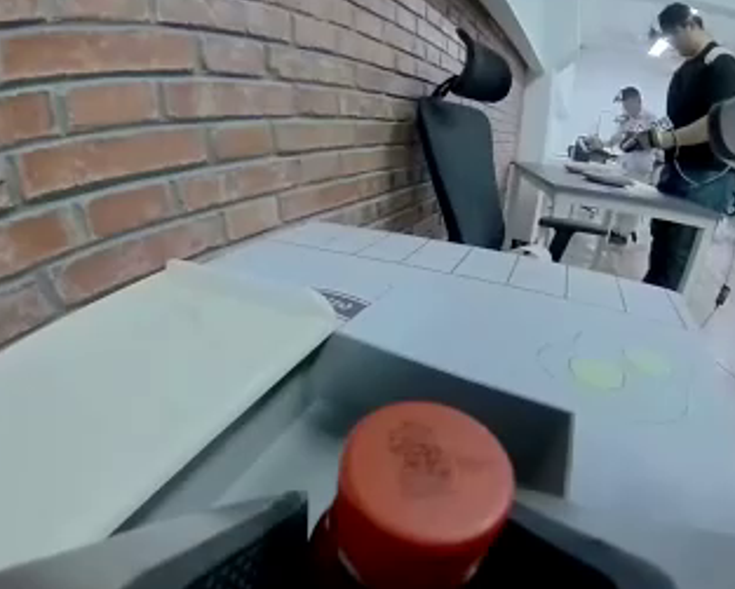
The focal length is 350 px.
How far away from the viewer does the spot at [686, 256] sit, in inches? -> Maybe 53.5in.
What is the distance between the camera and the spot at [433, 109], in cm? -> 84.5cm.
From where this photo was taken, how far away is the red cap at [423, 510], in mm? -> The red cap at [423, 510] sits about 57mm away.
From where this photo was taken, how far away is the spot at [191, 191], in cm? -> Close to 44.1cm.
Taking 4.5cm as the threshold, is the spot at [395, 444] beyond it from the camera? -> yes
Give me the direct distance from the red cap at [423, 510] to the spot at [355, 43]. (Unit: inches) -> Approximately 32.1in.
